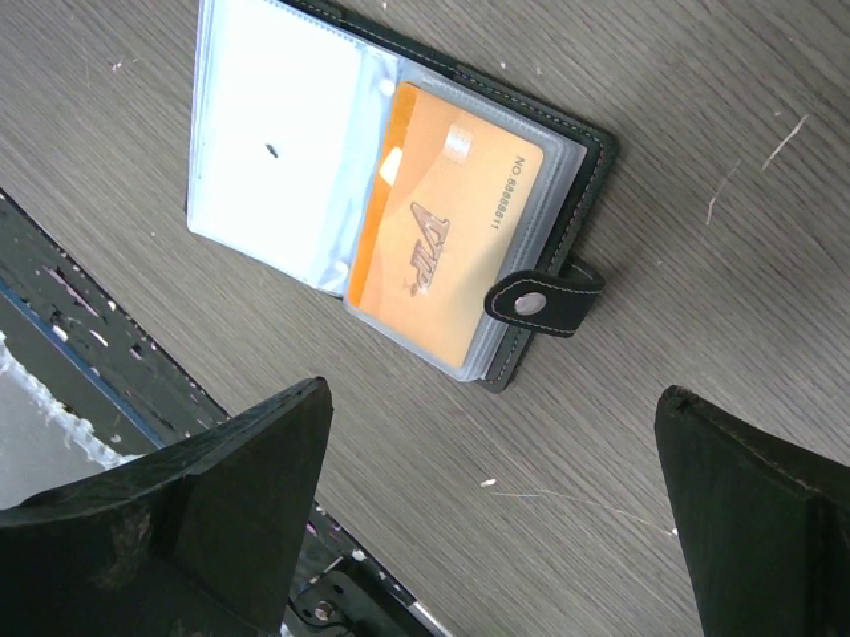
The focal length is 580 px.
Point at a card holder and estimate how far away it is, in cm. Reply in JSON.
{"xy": [456, 271], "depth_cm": 19.6}
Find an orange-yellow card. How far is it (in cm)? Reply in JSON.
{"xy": [460, 166], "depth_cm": 18.2}
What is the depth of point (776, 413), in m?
0.188
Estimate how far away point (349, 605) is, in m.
0.310
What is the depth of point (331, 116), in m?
0.195
